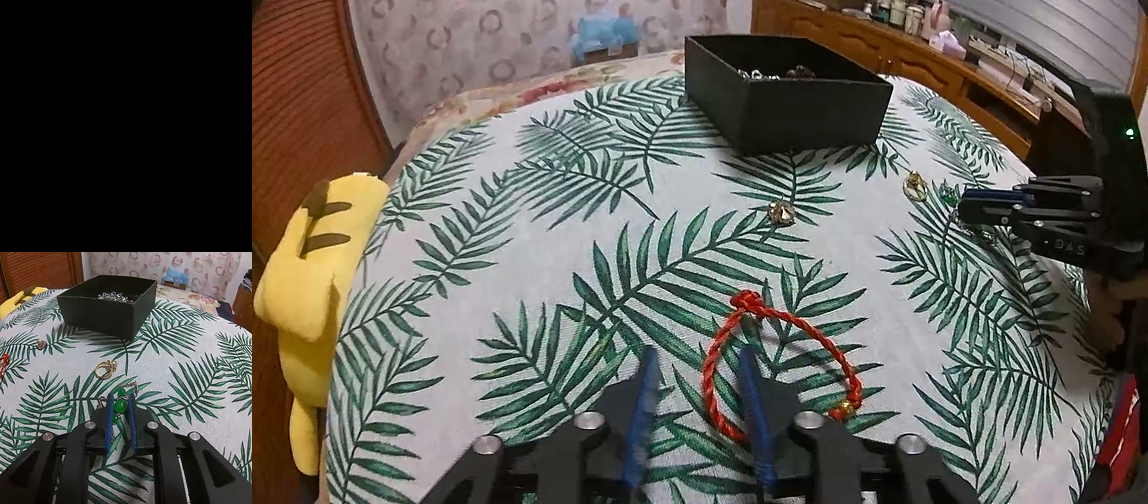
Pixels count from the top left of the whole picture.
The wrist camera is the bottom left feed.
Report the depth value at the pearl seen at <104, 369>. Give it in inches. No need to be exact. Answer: Roughly 6 inches.
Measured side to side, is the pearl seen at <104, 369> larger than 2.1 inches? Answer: no
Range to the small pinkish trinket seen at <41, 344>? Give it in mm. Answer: I'd estimate 184 millimeters.
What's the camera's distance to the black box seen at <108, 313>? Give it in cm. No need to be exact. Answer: Roughly 16 centimeters.
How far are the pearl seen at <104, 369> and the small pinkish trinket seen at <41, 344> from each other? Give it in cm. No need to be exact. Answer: I get 11 centimeters.
